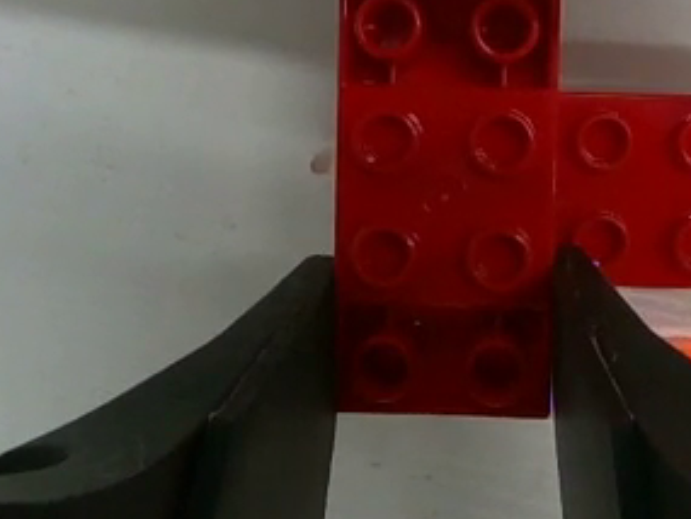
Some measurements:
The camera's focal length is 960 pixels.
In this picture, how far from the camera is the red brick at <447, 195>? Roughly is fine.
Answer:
around 13cm
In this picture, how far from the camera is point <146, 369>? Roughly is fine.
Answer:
around 19cm
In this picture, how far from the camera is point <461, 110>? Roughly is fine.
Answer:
around 13cm
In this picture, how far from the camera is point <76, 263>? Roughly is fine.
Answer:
around 19cm
